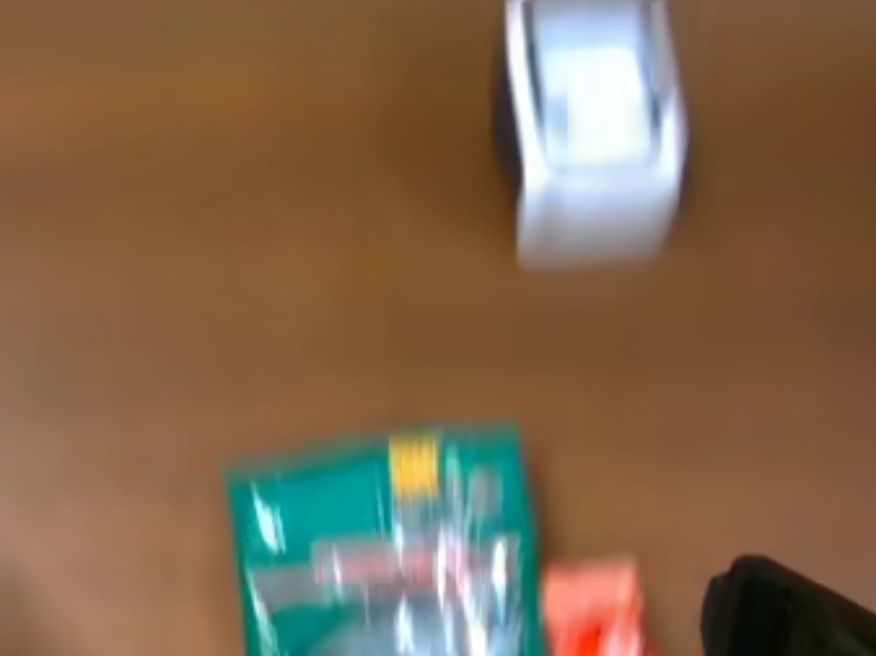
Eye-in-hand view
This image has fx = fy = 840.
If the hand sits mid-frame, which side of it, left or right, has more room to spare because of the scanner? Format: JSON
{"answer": "left"}
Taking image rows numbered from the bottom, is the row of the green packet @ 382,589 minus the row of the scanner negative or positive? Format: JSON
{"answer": "negative"}
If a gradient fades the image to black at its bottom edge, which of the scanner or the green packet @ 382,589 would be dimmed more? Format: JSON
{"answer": "the green packet"}
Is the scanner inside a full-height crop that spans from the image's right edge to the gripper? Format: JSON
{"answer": "yes"}
